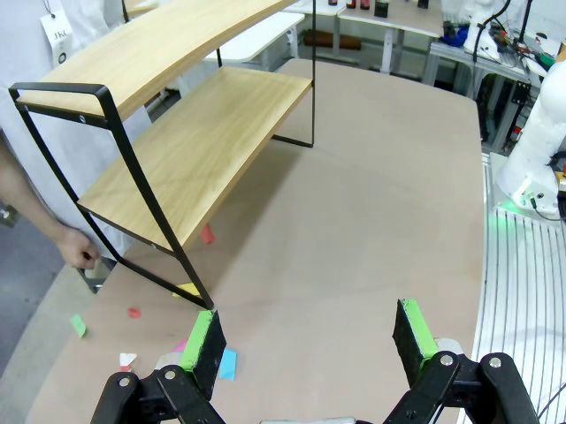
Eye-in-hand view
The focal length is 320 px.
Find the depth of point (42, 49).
0.37 m
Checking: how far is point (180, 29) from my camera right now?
0.29 m
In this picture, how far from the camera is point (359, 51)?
3.13 m
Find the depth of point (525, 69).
1.40 m
